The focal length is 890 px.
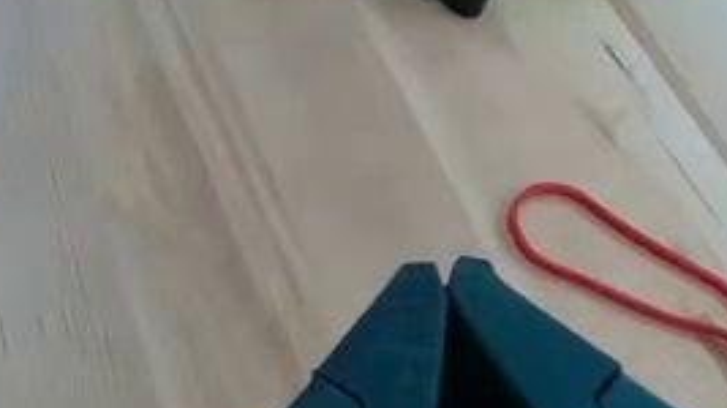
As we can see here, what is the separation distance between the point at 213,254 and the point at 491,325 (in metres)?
0.14

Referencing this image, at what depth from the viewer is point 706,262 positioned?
0.806 feet

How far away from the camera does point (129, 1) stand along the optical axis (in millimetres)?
256

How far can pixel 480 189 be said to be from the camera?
24.4 centimetres

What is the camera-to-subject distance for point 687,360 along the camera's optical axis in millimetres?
228

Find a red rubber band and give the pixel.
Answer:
[679, 306]

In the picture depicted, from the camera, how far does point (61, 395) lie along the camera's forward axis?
0.630 feet

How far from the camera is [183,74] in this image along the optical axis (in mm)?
245

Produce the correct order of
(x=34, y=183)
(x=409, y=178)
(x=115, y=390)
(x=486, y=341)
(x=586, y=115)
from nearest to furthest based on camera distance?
(x=486, y=341) → (x=115, y=390) → (x=34, y=183) → (x=409, y=178) → (x=586, y=115)

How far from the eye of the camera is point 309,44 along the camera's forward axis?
26.0 cm

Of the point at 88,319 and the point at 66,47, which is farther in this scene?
the point at 66,47

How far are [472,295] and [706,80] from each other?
223 millimetres

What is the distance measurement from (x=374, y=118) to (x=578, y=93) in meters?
0.07

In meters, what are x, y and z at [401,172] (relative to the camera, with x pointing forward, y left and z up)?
(0.241, -0.010, 0.009)

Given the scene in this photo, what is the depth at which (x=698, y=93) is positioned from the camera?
11.10 inches

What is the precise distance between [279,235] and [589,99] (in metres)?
0.11

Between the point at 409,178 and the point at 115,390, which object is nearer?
the point at 115,390

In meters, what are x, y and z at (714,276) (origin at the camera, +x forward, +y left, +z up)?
(0.241, -0.095, -0.019)
